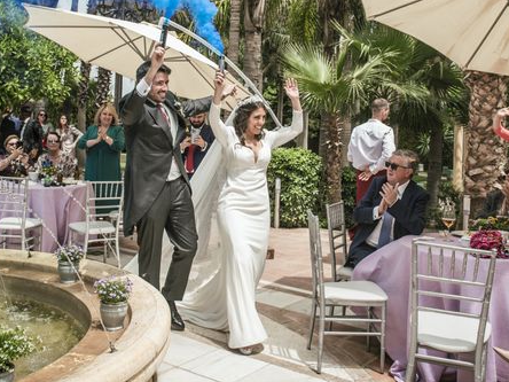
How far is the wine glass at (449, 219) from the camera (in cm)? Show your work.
Opposite edges: (452, 203), (446, 232)
Physical span: about 23.0 cm
Span in the image = sqrt((452 - 446)^2 + (232 - 203)^2) = 30 px
Focal length: about 620 px
Depth = focal length * physical span / span in the image = 620 * 23.0 / 30 = 475.3 cm
